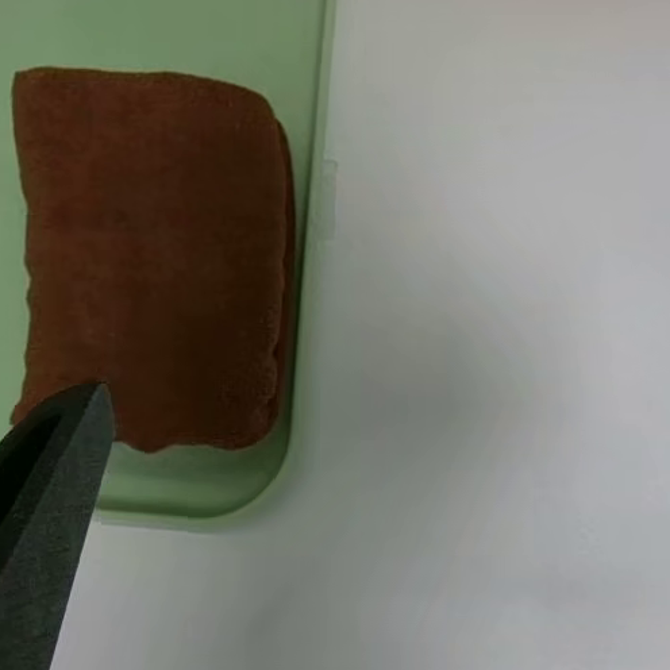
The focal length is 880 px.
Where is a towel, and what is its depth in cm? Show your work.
Location: (151, 250)
Endpoints: (152, 73), (154, 450)
Size in pixels = √((154 - 152)² + (450 - 73)²) = 377 px
Real size ≈ 12.1 cm
Distance = focal length · real size / size in pixels = 880 · 12.1 / 377 = 28.2 cm
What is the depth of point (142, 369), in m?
0.27
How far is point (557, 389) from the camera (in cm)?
31.0
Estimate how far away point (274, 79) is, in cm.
33.6
